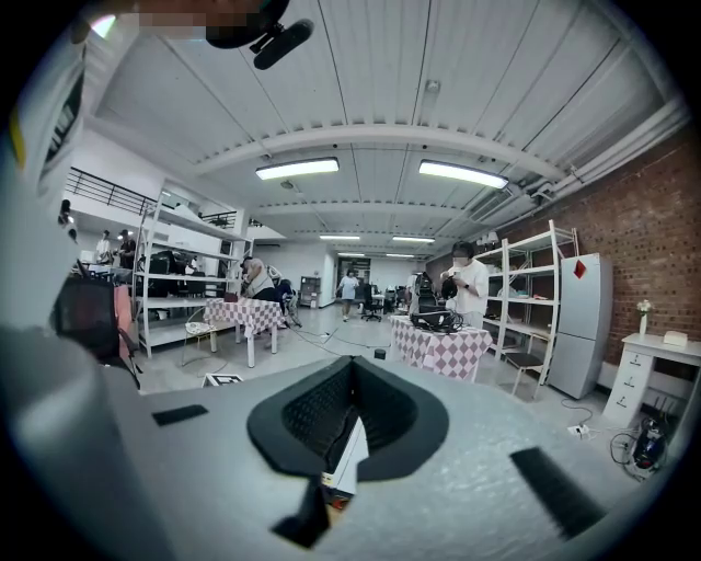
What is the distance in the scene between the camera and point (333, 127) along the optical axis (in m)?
1.503

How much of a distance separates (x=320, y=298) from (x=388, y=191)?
4008mm

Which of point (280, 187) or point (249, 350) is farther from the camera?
point (280, 187)

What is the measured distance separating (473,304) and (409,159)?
2027 millimetres

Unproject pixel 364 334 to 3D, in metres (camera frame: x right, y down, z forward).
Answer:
(0.242, 1.268, 3.363)

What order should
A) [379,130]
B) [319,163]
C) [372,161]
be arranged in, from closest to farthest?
[379,130]
[319,163]
[372,161]

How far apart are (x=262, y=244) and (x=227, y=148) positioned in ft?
14.743

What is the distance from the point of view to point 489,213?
8.037ft

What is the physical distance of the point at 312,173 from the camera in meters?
2.461

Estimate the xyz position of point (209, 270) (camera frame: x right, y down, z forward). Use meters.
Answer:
(-4.460, -0.149, 4.195)

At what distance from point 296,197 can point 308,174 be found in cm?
93.2

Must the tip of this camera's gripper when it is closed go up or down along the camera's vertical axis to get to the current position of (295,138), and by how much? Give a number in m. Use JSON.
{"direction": "up", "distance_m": 1.662}

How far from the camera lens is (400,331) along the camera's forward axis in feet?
4.763

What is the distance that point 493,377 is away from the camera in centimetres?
151.2

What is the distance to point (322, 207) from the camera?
3.494 m

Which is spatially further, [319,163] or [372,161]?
[372,161]

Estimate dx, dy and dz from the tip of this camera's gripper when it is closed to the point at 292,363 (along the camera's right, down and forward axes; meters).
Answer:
(-0.763, 1.087, 1.802)

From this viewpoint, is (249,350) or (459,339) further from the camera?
(249,350)

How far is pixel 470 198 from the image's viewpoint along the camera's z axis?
2.605 meters

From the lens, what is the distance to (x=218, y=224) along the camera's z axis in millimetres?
6213

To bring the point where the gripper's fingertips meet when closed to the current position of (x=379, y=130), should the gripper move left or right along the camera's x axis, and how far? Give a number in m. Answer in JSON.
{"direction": "right", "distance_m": 0.295}

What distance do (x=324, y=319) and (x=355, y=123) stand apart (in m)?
4.227

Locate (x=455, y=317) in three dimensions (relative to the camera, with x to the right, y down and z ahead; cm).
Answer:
(83.8, 34.7, 120.2)

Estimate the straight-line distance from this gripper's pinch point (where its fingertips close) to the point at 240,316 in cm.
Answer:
205.3

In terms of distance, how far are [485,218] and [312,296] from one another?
5320mm

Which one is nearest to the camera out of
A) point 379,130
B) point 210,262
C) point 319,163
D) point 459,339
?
point 459,339

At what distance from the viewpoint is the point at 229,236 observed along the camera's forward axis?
274.9 cm
